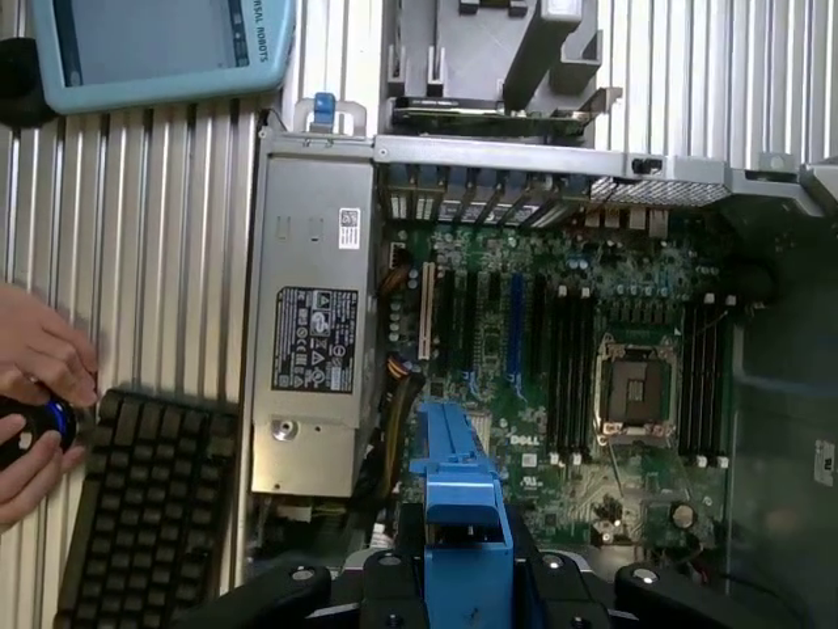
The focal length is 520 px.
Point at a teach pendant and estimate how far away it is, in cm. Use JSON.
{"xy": [157, 46], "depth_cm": 45.5}
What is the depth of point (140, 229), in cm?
48.8
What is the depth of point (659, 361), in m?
0.477
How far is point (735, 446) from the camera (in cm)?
47.6
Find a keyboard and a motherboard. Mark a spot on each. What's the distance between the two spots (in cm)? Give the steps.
Keyboard: at (143, 511), depth: about 45.1 cm
Motherboard: at (576, 353), depth: about 47.5 cm
Offset in the image plane: about 41.3 cm
Depth offset = 47.5 - 45.1 = 2.4 cm
Distance = sqrt(offset in the image plane^2 + depth offset^2) = sqrt(41.3^2 + 2.4^2) = 41.4 cm
